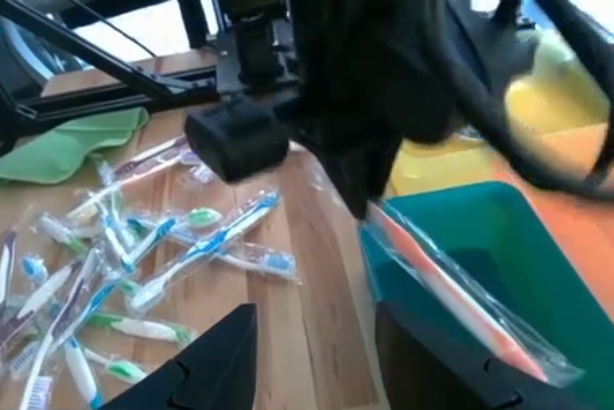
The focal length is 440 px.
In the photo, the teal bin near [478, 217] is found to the right of the gripper.
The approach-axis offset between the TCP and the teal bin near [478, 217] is 24.5 cm.
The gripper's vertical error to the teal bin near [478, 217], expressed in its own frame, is 5.1 cm down.
